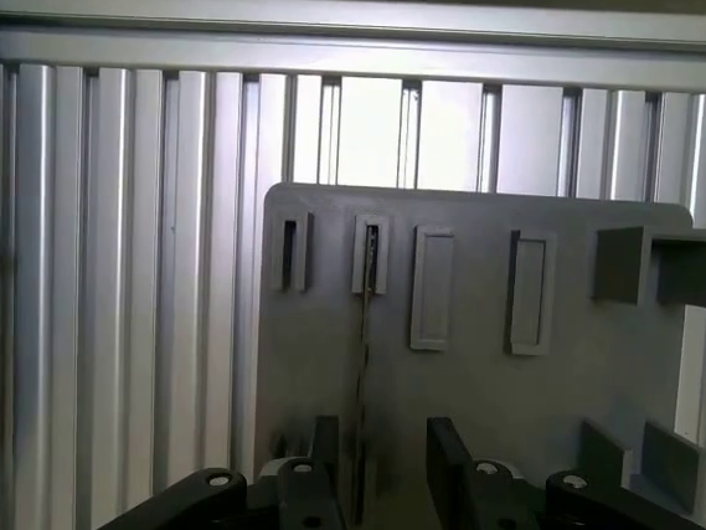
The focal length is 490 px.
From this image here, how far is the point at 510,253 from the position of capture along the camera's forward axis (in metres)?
0.235

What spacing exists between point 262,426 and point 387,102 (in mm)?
172

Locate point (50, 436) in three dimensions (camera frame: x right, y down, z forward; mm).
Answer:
(-156, 88, 245)

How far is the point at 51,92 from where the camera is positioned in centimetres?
24.3

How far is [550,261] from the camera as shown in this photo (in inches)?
8.93

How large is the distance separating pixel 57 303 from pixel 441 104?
0.217 m

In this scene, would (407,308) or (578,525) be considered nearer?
(578,525)

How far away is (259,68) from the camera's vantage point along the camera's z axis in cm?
24.2

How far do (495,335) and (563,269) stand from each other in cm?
4.6

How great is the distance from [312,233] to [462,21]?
127 mm

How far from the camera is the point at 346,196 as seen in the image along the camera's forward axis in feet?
0.776

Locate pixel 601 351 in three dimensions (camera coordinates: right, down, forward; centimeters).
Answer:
(12.1, 4.3, 23.8)

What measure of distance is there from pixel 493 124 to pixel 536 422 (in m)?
0.149

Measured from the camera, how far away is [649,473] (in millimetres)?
232

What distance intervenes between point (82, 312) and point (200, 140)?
10.6 cm

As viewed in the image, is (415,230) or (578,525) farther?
(415,230)

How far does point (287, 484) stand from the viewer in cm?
9.6

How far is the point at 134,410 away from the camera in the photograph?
0.802ft

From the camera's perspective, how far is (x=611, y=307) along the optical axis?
23.7cm

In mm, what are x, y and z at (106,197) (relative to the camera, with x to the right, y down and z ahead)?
(-124, -34, 244)

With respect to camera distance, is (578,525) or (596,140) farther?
(596,140)
